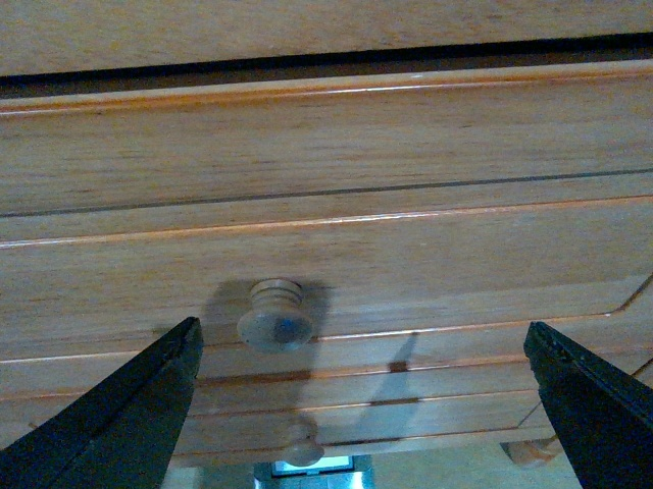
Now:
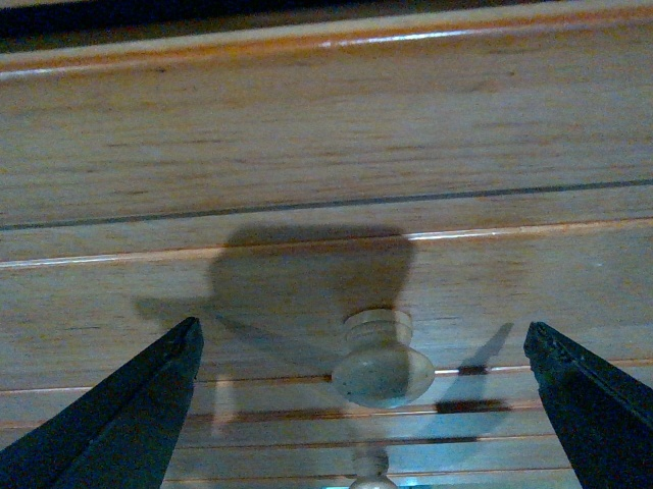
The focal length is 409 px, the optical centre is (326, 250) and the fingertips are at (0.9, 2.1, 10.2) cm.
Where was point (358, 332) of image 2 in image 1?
[260, 295]
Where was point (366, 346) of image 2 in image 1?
[261, 305]
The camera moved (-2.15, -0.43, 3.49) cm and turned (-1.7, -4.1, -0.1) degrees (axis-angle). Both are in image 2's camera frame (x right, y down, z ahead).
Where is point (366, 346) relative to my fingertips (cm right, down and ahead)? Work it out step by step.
In image 1: (261, 305)
Lens distortion: small
Corrected for the turn = (261, 305) rotated by (1.7, 4.1, 0.1) degrees = (291, 292)
Parallax in x = 291 - 366 = -75 px
Pixels from centre = 291 - 326 = -35 px
Depth = (focal length * move right - pixels from centre * move ahead) / parallax = (409 * (-2.15) - (-35) * 3.49) / (-75) = (-879.35 - (-122.15)) / (-75) = -757.2 / (-75) = 10.1 cm
Right of the camera = (x - centre x) * depth / focal length = (366 - 326) * 10.1 / 409 = 1.0 cm
Down from the camera = (y - centre y) * depth / focal length = (346 - 250) * 10.1 / 409 = 2.4 cm
From the fingertips = (right, down, depth) - fingertips = (1.0, 2.4, 10.1) - (0.9, 2.1, 10.2) = (0.1, 0.3, -0.1) cm
Would the fingertips close on that exact spot? yes
